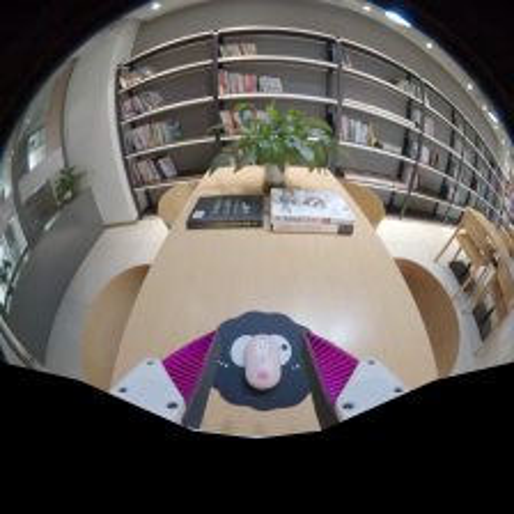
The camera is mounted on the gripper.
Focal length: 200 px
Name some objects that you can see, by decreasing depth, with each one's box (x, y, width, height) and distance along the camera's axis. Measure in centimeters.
white book: [158, 156, 19, 23]; 188.8 cm
wooden chair: [158, 181, 39, 46]; 94.3 cm
wooden chair: [340, 179, 46, 48]; 88.9 cm
black book: [186, 195, 78, 34]; 65.3 cm
white book: [271, 188, 85, 37]; 62.1 cm
green potted plant: [209, 101, 144, 85]; 60.1 cm
white book: [271, 223, 82, 11]; 60.0 cm
wooden chair: [80, 266, 69, 124]; 44.5 cm
wooden table: [112, 168, 324, 268]; 43.4 cm
pink computer mouse: [246, 335, 36, 55]; 29.9 cm
black mouse pad: [213, 312, 97, 99]; 29.7 cm

